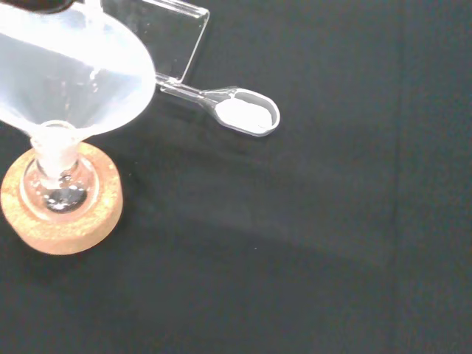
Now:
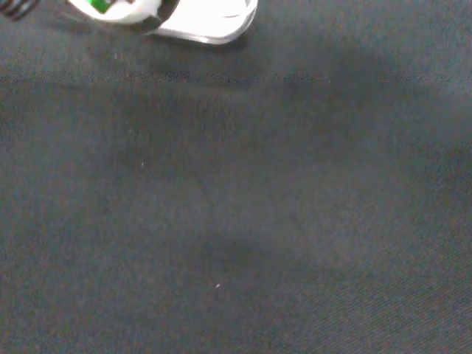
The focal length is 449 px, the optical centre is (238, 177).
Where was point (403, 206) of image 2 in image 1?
[337, 220]
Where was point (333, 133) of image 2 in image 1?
[309, 185]
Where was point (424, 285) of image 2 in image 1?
[342, 253]
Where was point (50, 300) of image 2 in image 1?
[189, 247]
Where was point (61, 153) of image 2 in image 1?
[186, 182]
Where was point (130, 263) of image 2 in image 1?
[222, 235]
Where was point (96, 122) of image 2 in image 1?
[201, 169]
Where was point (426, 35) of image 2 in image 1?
[353, 141]
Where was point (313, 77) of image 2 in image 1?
[301, 157]
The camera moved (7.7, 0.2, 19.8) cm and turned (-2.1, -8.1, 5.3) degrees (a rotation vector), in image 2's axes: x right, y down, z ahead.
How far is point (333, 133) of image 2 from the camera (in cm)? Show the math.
Same point in image 1: (309, 185)
Lens distortion: small
Corrected for the turn = (309, 185) rotated by (2.1, 8.1, -5.3) degrees = (376, 159)
Parallax in x = 376 - 333 = 43 px
Pixels from centre = 376 - 238 = 138 px
Depth = (focal length × move right - pixels from centre × move ahead) / parallax = (449 × 7.7 - 138 × 19.8) / 43 = (3457.3 - 2732.4) / 43 = 724.9 / 43 = 16.9 cm
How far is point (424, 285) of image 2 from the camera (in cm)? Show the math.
Same point in image 1: (342, 253)
Lens distortion: small
Corrected for the turn = (342, 253) rotated by (2.1, 8.1, -5.3) degrees = (417, 226)
Parallax in y = 226 - 285 = -59 px
Pixels from centre = 226 - 177 = 49 px
Depth = (focal length × move down - pixels from centre × move ahead) / parallax = (449 × 0.2 - 49 × 19.8) / (-59) = (89.8 - 970.2) / (-59) = -880.4 / (-59) = 14.9 cm
